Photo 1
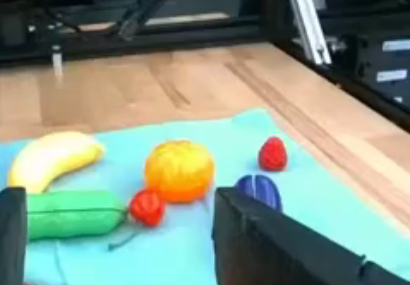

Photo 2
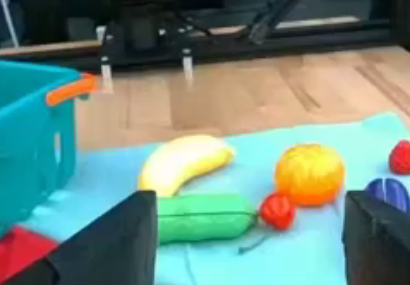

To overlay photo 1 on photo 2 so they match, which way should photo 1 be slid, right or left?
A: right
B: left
A
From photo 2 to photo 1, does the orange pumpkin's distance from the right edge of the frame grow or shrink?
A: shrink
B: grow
B
